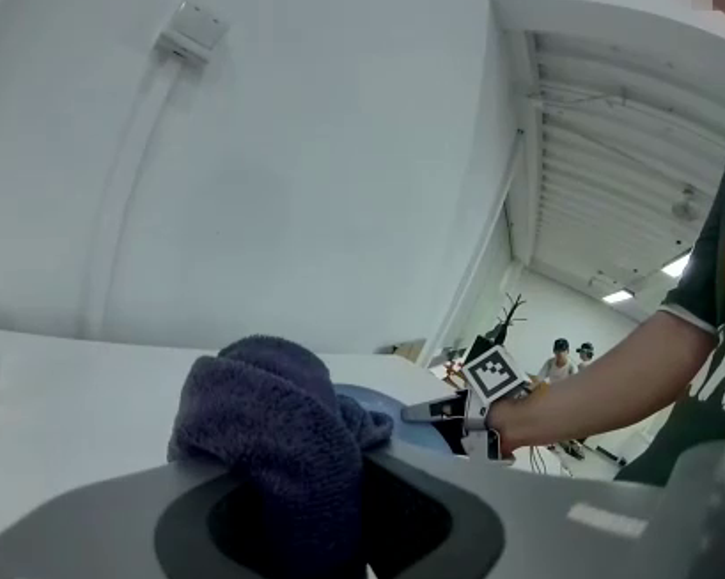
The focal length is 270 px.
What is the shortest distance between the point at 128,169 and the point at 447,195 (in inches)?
45.78

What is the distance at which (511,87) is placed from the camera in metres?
1.366

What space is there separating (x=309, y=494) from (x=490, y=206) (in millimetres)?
2054

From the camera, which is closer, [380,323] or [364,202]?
[364,202]

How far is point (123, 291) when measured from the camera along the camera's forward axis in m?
0.341

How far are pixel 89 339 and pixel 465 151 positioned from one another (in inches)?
57.09

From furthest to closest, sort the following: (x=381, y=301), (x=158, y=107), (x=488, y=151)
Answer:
(x=488, y=151) → (x=381, y=301) → (x=158, y=107)

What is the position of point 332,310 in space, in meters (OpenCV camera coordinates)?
(-0.093, 0.066, 0.820)

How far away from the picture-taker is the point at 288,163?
20.19 inches

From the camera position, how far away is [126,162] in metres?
0.286

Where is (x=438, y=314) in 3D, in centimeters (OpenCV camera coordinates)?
(50.9, 16.1, 176.2)

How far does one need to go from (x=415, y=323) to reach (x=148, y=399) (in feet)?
4.368

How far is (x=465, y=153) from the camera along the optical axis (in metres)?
1.159

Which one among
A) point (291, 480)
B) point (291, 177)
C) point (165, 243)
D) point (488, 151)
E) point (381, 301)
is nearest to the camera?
point (291, 480)

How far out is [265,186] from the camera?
49.1cm

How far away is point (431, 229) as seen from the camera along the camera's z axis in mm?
1170

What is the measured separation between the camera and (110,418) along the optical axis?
0.198m

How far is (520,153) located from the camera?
6.087 feet

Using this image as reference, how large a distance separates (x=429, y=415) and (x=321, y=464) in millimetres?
368

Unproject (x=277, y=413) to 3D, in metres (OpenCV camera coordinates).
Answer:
(-0.025, 0.037, 0.071)

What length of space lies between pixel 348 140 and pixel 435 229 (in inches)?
27.01

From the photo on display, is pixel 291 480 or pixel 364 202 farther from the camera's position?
pixel 364 202

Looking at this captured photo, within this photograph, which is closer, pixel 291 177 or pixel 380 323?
pixel 291 177
